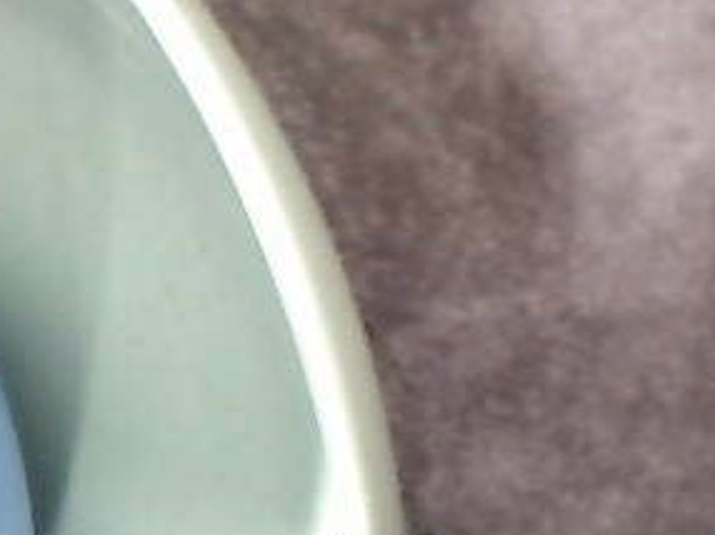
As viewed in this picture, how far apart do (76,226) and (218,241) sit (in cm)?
2.1

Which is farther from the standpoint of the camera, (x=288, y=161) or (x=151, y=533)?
(x=151, y=533)

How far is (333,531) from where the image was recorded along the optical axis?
124 millimetres

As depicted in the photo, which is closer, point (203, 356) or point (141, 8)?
point (141, 8)

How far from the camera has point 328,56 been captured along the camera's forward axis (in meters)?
0.127

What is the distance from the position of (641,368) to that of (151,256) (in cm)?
6.0

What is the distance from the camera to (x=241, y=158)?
0.110 m

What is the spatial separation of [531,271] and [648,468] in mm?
24

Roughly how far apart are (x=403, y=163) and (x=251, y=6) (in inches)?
1.05

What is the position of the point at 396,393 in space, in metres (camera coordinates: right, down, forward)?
(0.004, 0.014, 0.127)

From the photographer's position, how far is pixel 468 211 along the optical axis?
0.396 feet

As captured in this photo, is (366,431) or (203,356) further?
(203,356)

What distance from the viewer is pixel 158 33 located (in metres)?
0.111

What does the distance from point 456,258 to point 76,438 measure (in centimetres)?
5.7

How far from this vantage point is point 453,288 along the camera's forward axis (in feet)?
0.403

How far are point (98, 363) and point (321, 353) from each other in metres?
0.043

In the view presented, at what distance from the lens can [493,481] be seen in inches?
4.85

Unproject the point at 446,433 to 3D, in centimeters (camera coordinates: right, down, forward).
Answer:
(1.0, 1.9, 12.5)

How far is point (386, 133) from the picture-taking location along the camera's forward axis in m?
0.125

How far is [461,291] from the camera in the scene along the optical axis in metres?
0.122

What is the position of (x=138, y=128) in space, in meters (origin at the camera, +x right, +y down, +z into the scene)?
(-0.026, -0.016, 0.134)
